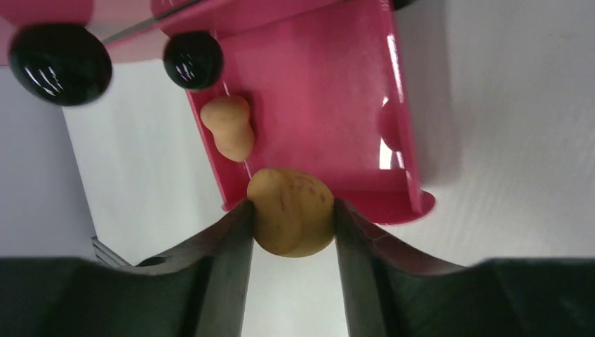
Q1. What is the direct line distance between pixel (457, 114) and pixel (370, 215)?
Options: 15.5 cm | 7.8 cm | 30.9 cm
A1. 7.8 cm

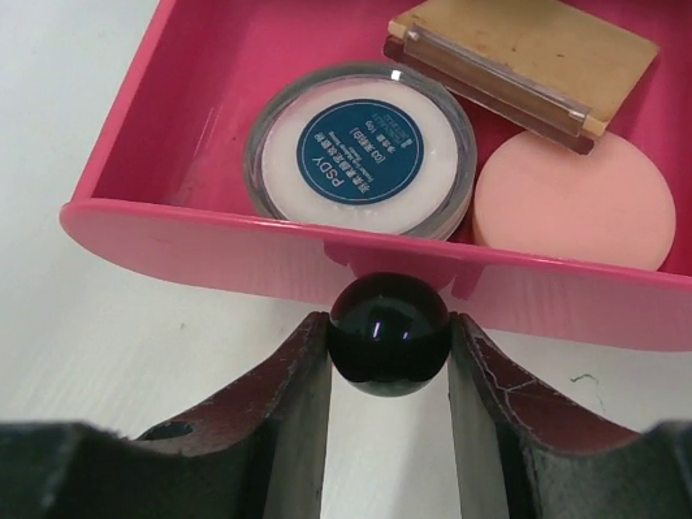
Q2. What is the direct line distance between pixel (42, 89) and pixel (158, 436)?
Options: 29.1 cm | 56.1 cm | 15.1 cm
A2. 29.1 cm

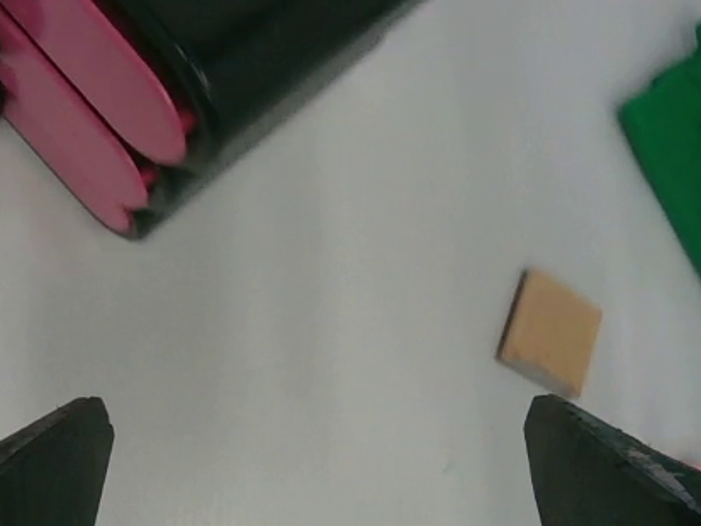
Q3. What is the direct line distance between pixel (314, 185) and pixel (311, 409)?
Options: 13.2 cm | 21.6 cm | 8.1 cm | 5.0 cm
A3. 13.2 cm

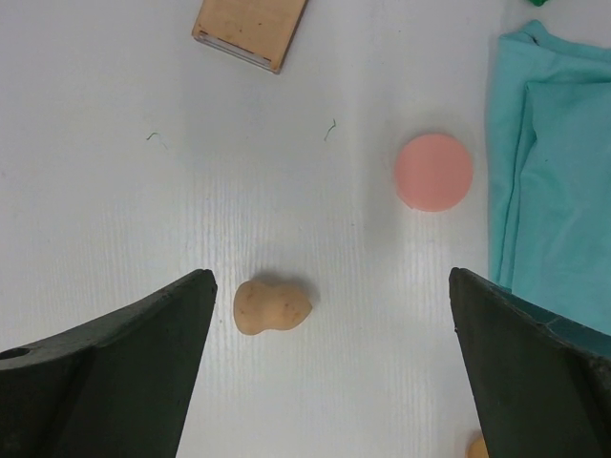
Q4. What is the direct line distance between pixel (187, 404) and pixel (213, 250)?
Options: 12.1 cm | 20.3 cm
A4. 20.3 cm

